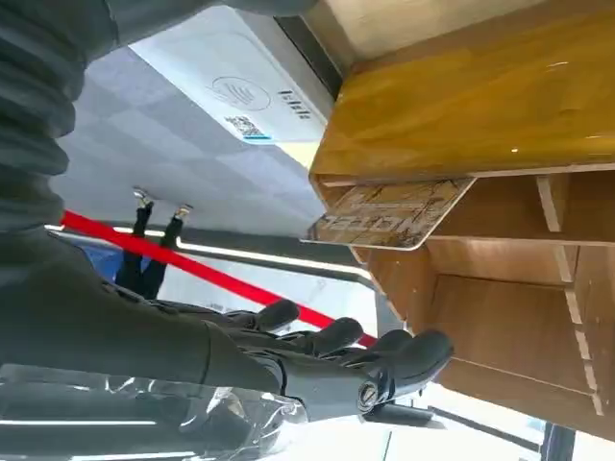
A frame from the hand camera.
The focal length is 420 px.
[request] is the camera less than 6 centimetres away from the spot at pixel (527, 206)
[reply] no
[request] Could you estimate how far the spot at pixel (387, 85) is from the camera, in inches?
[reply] 7.1 inches, roughly.
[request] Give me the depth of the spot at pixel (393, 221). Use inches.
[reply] It's about 5.3 inches away.
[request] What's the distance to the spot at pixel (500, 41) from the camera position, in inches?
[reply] The spot at pixel (500, 41) sits about 5.8 inches away.
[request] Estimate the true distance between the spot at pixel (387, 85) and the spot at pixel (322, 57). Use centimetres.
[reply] Approximately 3.8 centimetres.
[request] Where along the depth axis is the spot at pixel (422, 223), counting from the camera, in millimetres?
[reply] I'd say 124 millimetres.
